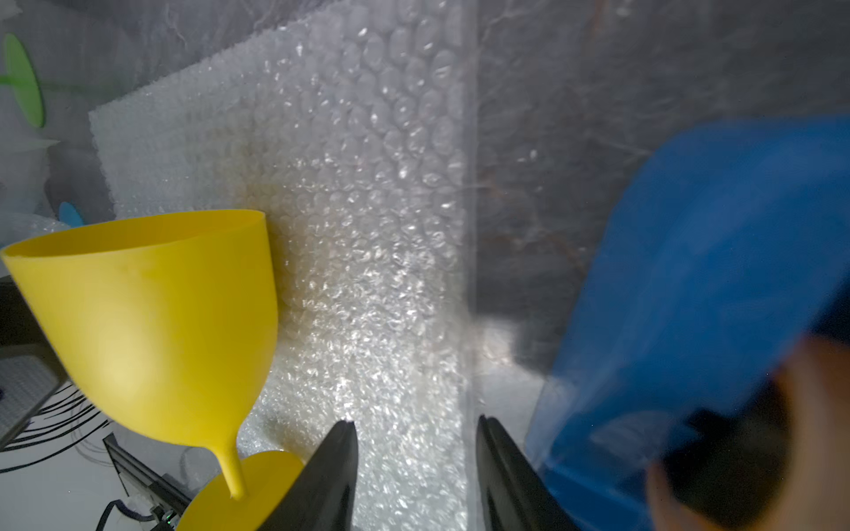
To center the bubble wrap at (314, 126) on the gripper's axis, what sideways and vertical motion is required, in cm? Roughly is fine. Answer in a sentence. Move the gripper 5 cm to the left and 8 cm up.
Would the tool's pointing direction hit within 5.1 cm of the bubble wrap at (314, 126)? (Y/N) N
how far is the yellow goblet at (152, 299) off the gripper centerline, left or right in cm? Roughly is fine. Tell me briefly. 10 cm to the left or so.
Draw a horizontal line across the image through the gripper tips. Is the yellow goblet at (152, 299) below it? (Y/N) N.
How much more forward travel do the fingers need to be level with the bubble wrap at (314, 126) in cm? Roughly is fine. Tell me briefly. About 8 cm along the axis.
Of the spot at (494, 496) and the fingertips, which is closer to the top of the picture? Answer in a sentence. The fingertips are closer to the top edge than the spot at (494, 496).
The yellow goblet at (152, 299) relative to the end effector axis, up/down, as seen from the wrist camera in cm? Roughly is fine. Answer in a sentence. Go 3 cm up.
